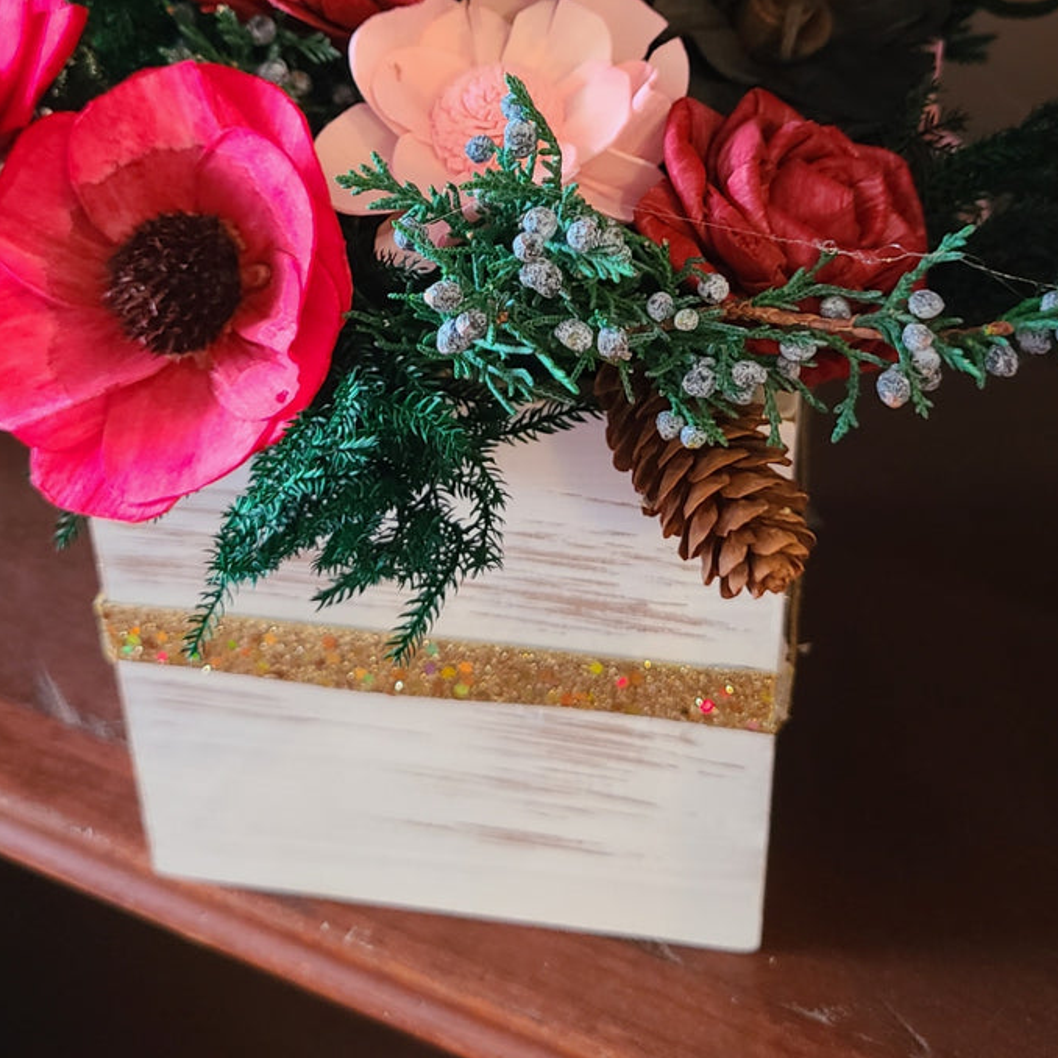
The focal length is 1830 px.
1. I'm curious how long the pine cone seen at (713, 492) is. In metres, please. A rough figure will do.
0.05 metres
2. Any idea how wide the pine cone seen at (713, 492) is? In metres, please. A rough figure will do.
0.02 metres
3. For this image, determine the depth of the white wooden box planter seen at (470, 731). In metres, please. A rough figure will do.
0.37 metres
